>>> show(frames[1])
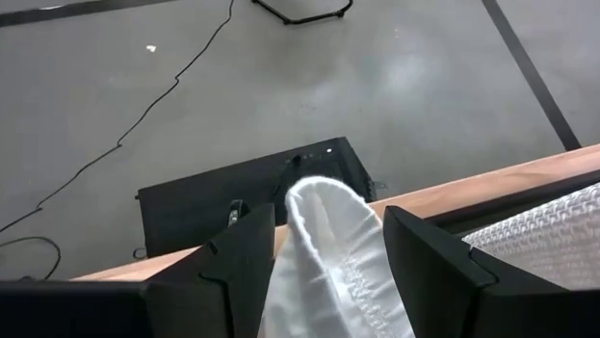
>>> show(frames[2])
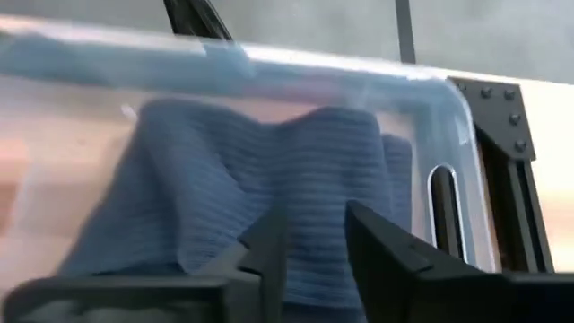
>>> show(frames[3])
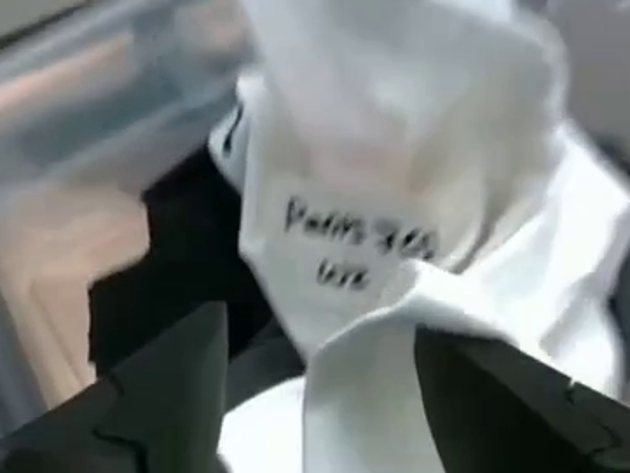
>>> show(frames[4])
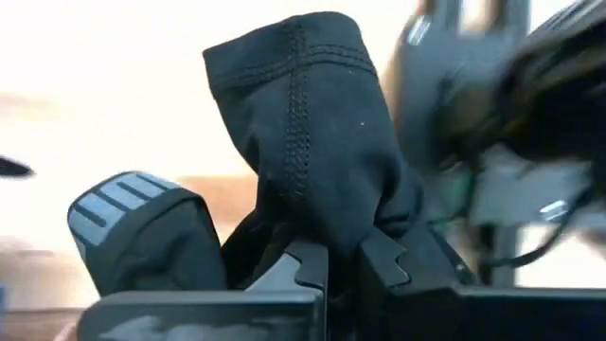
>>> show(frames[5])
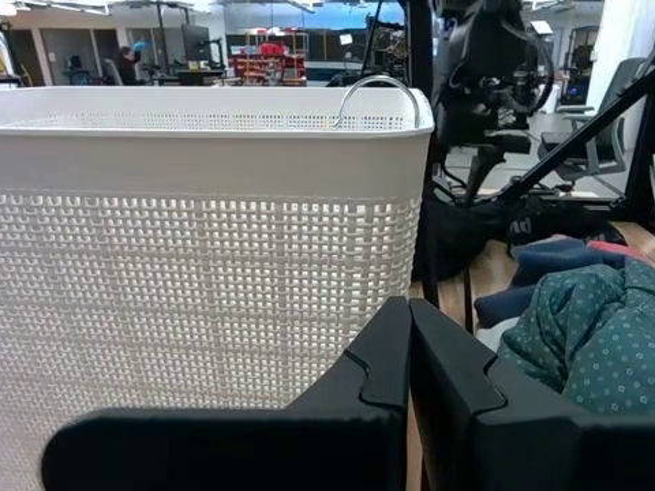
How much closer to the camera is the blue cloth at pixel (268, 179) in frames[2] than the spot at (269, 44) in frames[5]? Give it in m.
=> 4.45 meters.
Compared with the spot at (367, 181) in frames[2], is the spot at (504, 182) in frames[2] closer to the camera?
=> Nope.
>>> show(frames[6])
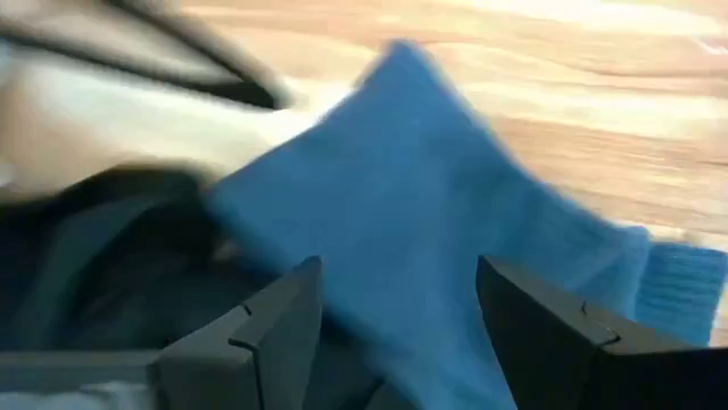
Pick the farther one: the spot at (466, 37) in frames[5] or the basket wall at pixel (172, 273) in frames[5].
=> The spot at (466, 37) in frames[5].
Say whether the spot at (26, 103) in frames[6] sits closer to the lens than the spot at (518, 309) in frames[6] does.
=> Nope.
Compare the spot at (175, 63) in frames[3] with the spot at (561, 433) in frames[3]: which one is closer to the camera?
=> The spot at (561, 433) in frames[3].
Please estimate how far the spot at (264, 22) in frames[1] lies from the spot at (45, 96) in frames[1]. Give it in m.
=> 0.95 meters.
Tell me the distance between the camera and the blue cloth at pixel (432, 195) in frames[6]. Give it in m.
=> 0.15 meters.
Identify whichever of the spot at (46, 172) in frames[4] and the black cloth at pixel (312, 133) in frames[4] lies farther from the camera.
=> The spot at (46, 172) in frames[4].
